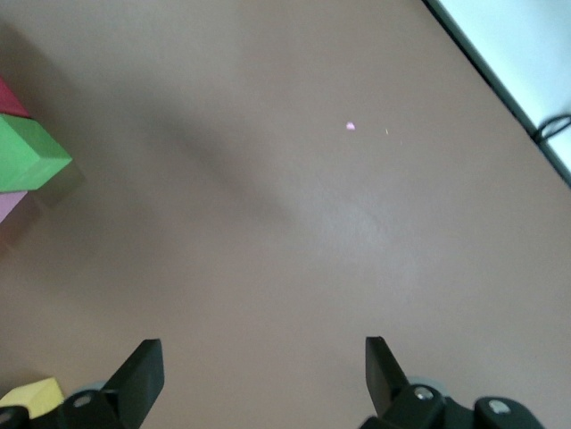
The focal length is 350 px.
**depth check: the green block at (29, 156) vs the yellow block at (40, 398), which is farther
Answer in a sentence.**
The yellow block is the more distant one.

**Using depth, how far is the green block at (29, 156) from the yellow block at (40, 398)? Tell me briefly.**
Best guess: 0.299 metres.

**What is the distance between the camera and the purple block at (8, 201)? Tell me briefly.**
Estimated at 0.409 metres.

